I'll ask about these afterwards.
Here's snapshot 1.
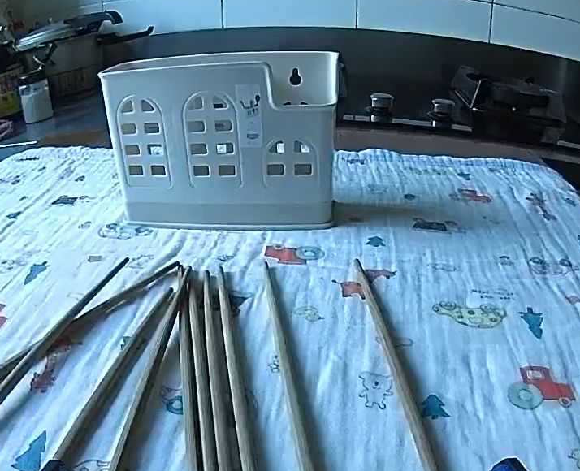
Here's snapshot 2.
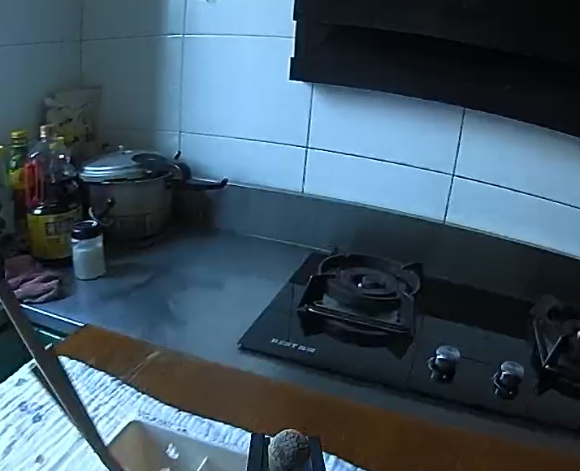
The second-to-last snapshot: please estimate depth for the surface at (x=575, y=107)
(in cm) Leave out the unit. 107
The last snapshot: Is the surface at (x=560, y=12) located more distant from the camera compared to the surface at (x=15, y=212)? no
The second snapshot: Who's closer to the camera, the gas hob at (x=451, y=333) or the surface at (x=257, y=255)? gas hob at (x=451, y=333)
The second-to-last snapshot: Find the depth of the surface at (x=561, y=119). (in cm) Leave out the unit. 88
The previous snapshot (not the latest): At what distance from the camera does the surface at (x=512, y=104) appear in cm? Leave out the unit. 90
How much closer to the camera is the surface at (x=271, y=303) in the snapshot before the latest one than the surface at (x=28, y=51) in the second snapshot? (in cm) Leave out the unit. 74
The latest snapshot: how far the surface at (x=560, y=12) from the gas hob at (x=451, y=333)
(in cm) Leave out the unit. 65
